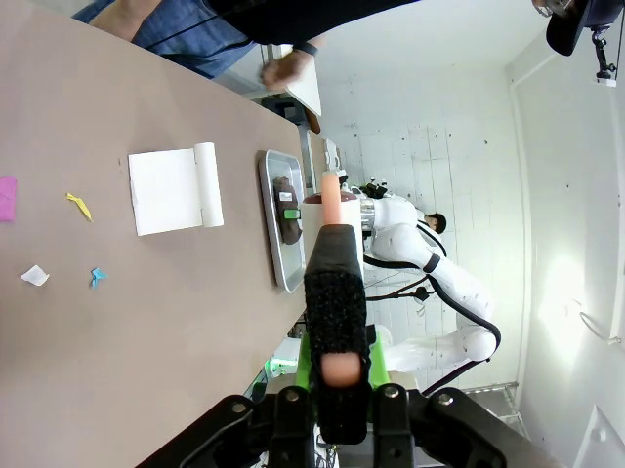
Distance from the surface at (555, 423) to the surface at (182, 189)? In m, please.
Looks like 3.41 m.
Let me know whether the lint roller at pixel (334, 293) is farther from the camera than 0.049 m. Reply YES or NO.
YES
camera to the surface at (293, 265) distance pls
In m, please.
Maybe 1.00 m.
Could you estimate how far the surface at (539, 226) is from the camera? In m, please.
Roughly 2.87 m from the viewpoint.
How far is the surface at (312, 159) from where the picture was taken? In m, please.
It's 2.12 m away.
